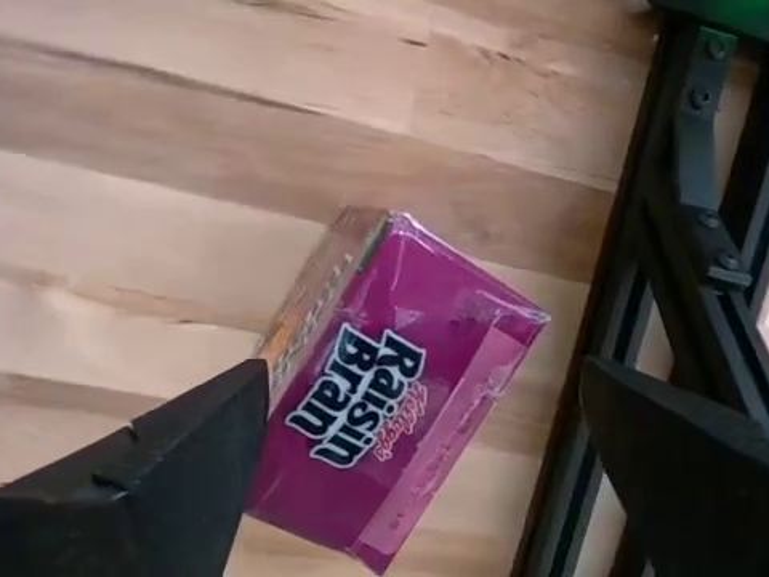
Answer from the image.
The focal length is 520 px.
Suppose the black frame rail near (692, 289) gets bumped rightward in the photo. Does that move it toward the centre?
No
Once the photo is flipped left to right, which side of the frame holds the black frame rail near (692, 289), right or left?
Left
